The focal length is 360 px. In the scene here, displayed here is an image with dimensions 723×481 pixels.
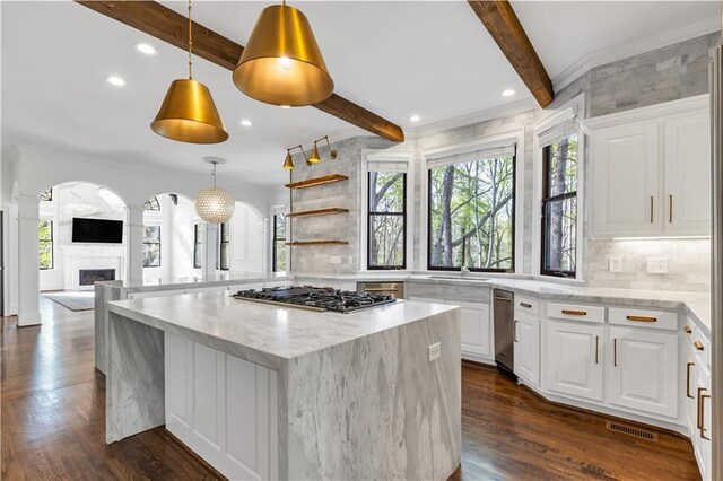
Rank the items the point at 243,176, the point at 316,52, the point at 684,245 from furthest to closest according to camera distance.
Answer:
the point at 243,176, the point at 684,245, the point at 316,52

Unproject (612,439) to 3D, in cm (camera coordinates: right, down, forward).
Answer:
(164, 130, 236)

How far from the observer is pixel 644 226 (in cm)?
267

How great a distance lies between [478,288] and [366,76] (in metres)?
2.37

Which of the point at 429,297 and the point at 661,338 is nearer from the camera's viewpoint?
the point at 661,338

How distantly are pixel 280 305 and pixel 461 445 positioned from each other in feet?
4.73

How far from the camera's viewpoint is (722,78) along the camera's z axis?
72cm

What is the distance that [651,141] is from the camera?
262 cm

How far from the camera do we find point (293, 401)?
113 centimetres

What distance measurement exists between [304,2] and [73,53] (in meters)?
2.04

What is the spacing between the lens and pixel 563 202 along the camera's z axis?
361 cm

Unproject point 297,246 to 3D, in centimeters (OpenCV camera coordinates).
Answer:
(-100, 10, 570)

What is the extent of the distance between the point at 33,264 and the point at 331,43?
5956 mm

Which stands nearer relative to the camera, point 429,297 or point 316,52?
point 316,52

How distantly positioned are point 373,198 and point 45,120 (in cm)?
411

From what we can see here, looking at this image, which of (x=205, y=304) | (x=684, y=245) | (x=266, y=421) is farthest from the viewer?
(x=684, y=245)

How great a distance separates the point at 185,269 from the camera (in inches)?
461

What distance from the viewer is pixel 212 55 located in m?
2.71

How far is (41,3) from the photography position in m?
2.39

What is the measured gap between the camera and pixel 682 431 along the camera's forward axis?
2.37m

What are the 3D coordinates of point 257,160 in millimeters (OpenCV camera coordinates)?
(-1876, -1430, 6512)

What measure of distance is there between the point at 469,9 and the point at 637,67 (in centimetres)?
155

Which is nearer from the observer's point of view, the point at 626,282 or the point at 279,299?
the point at 279,299
